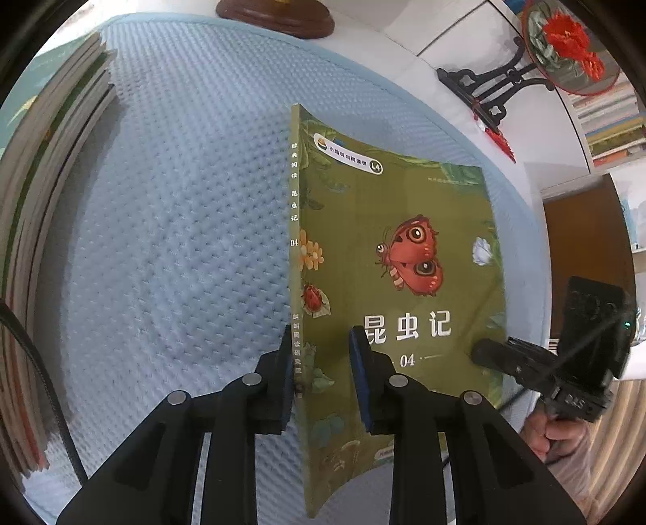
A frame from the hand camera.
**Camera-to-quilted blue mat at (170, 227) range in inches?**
Depth: 4.2 inches.

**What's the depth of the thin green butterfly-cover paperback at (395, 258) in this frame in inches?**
Its depth is about 6.3 inches.

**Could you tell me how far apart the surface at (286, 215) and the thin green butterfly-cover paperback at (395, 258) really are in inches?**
That's roughly 3.0 inches.

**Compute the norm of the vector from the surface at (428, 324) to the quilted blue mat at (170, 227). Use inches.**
About 6.5 inches, straight-line.

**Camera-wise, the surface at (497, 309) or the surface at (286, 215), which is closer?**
The surface at (286, 215) is nearer.

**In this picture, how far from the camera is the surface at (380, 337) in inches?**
Around 5.7 inches.

